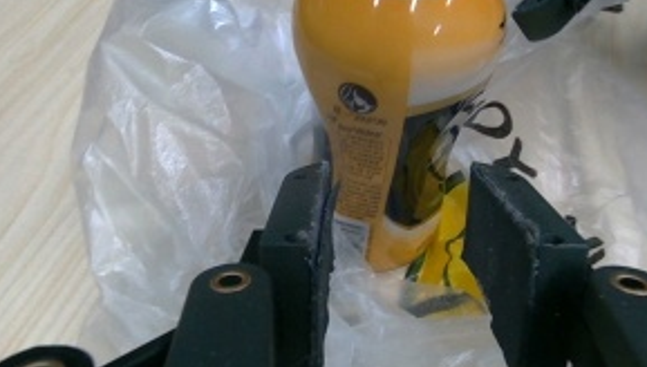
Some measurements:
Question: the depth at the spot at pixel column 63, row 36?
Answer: around 30.7 cm

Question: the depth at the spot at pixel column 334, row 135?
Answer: around 15.0 cm

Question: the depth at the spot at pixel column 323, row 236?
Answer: around 8.4 cm

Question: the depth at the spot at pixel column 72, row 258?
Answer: around 22.6 cm

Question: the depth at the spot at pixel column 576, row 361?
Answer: around 7.3 cm

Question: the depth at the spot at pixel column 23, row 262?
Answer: around 22.5 cm

